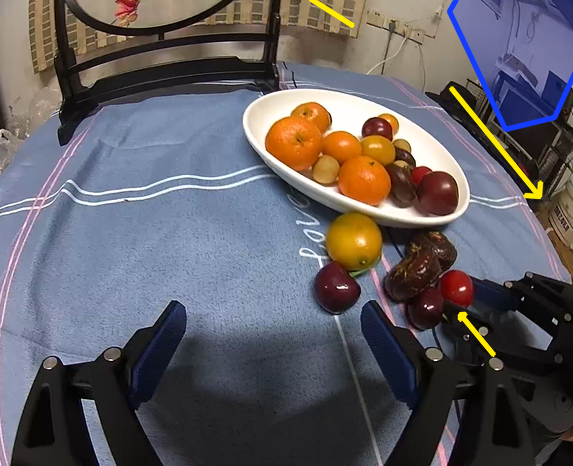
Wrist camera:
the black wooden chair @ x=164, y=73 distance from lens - 29 centimeters
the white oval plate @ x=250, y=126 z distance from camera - 22 centimeters
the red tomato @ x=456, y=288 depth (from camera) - 14 centimeters
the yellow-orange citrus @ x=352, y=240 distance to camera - 14 centimeters
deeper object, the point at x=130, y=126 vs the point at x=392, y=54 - The point at x=392, y=54
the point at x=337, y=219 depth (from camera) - 16 centimeters
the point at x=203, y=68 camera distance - 30 centimeters
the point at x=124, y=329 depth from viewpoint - 12 centimeters
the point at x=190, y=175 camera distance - 20 centimeters
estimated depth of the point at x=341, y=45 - 85 centimeters
